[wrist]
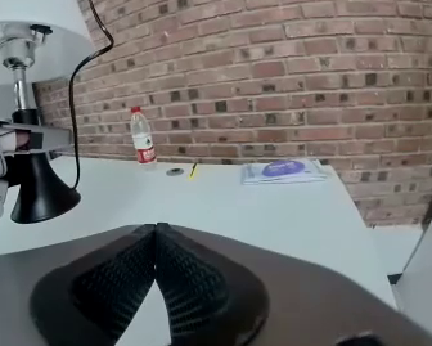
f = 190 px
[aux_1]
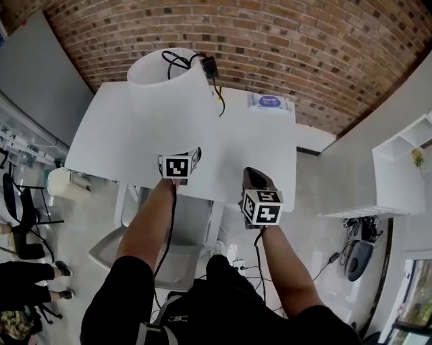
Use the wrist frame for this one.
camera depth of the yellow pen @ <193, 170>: 24 inches.
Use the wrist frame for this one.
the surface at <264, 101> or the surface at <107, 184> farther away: The surface at <264, 101>.
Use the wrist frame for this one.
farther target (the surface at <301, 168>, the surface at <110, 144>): The surface at <110, 144>.
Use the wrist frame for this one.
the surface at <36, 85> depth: 32 inches.
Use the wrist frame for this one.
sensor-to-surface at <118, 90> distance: 29 inches.
